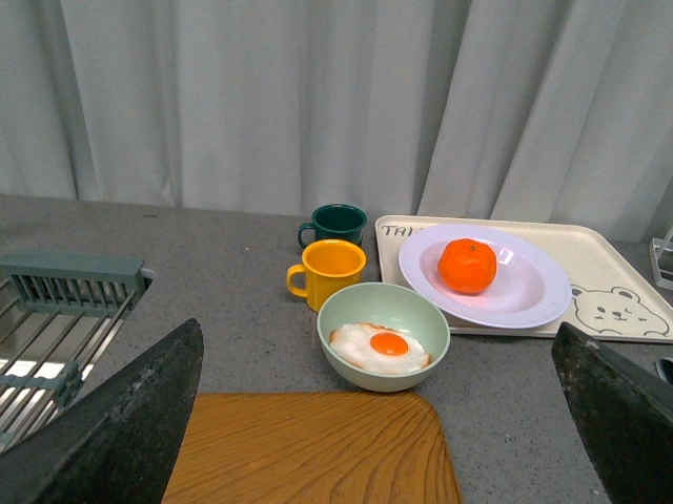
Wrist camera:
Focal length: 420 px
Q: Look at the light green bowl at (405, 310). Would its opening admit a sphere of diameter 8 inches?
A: No.
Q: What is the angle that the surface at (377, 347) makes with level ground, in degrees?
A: Approx. 4°.
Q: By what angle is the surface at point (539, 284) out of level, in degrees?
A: Approx. 43°.
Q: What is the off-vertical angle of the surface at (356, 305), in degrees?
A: Approx. 26°.
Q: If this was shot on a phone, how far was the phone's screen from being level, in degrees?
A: Approx. 58°.
